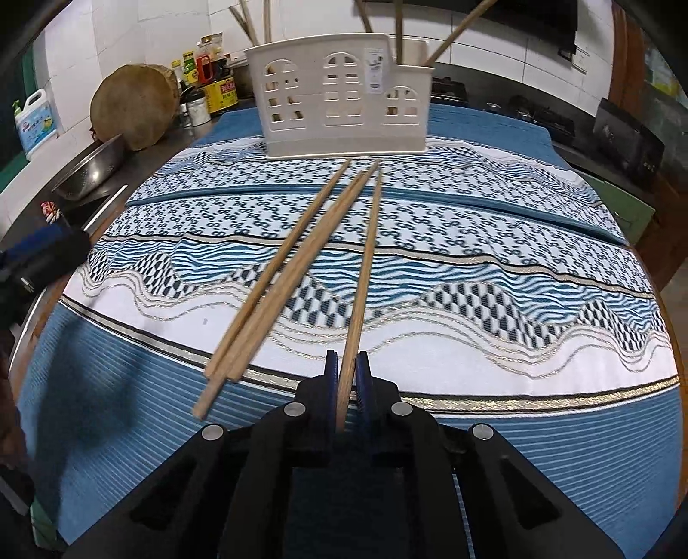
**Question:** Nearer to camera: the spot at pixel (313, 331), or the spot at pixel (293, 118)?
**Answer:** The spot at pixel (313, 331).

**Question:** Quick one: the spot at pixel (504, 207) or the spot at pixel (127, 378), which is farther out from the camera?
**Answer:** The spot at pixel (504, 207).

**Question:** Identify the one closer to the camera: the spot at pixel (327, 108) or the spot at pixel (396, 424).
**Answer:** The spot at pixel (396, 424).

**Question:** Kindly provide the distance between the spot at pixel (127, 378) and the spot at pixel (504, 207). (Unit: metres)
**Answer:** 0.332 m.

**Question:** In this photo, does the spot at pixel (298, 80) lie less than 0.15 m from the point the shot was taken from?
**Answer:** No.

**Question:** How distant is the spot at pixel (313, 331) from the spot at pixel (396, 424)? (Unit: metres)
**Answer:** 0.080 m.

